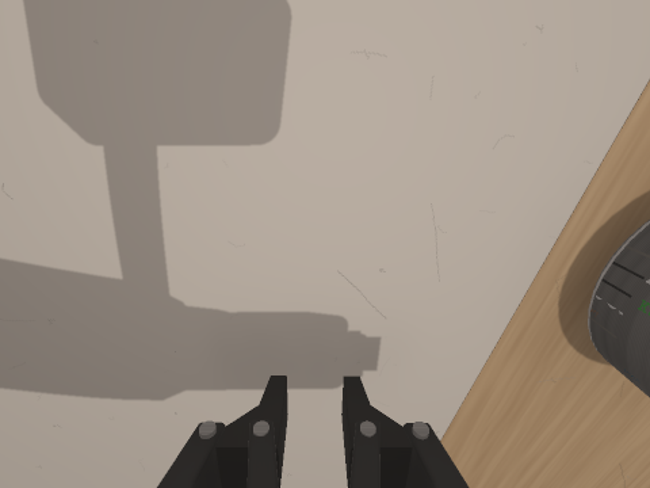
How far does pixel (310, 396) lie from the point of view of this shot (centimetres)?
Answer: ~14.0 cm
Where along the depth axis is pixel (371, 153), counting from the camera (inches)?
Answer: ~3.9 in
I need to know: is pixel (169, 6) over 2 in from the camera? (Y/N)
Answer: Y
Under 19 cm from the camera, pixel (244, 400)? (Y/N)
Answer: Y
